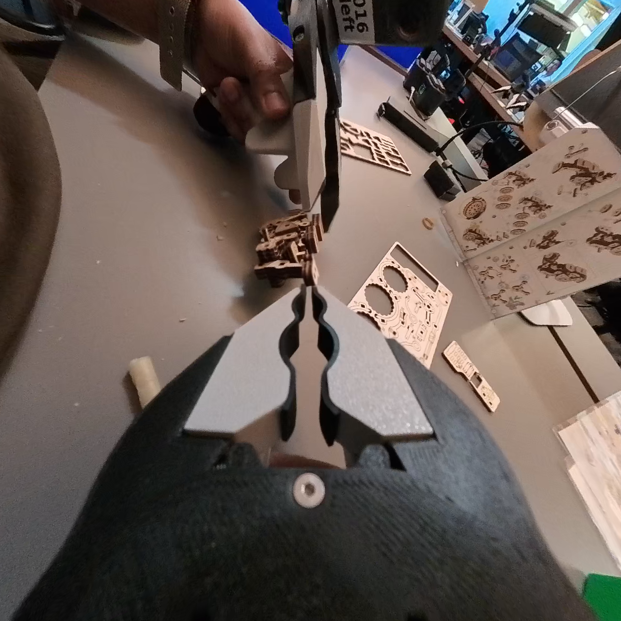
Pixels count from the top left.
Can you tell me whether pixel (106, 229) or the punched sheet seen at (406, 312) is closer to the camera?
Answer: pixel (106, 229)
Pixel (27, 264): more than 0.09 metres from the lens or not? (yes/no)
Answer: Yes.
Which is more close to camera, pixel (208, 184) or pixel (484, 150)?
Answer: pixel (208, 184)
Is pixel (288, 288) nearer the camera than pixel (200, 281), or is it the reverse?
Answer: pixel (200, 281)
